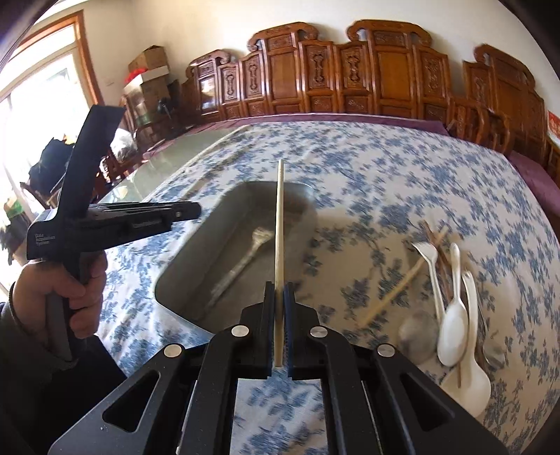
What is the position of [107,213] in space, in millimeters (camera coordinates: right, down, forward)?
(-112, -15, 108)

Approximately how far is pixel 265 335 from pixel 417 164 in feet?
1.489

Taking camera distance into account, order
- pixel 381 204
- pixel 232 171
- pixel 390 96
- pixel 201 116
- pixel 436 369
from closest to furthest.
pixel 436 369, pixel 381 204, pixel 232 171, pixel 390 96, pixel 201 116

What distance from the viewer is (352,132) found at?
534mm

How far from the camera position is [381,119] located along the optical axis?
0.908 metres

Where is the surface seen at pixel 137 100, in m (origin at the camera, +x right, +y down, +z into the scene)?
(-1.281, -1.234, 1.347)

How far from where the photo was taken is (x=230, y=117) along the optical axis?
148.6 centimetres

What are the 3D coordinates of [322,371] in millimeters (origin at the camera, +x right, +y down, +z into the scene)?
(15, 47, 64)

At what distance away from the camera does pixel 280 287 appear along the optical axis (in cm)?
12.1

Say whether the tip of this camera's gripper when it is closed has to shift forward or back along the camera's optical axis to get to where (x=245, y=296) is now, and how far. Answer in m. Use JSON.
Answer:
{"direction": "forward", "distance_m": 0.103}

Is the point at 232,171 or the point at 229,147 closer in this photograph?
the point at 232,171

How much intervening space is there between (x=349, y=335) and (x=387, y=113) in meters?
1.266

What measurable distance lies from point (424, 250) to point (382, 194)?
13.8 cm

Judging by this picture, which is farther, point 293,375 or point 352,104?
point 352,104

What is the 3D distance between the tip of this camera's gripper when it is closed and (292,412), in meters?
0.113

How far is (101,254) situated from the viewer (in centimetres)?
13.1

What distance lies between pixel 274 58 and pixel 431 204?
56.23 inches

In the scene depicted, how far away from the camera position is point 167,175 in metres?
0.560

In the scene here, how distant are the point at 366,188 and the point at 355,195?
30mm

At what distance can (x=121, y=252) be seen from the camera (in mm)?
335

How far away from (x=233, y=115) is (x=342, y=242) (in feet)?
5.203

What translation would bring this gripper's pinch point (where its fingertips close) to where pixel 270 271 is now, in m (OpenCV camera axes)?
(-0.011, 0.005, 0.121)

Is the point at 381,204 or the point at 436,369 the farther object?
the point at 381,204

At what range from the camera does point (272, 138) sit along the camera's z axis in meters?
0.591

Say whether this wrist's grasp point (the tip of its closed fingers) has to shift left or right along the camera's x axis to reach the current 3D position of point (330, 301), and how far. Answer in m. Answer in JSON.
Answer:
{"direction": "right", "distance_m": 0.052}

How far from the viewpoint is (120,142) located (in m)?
1.404

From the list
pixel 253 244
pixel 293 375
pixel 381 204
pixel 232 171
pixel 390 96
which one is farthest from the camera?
pixel 390 96
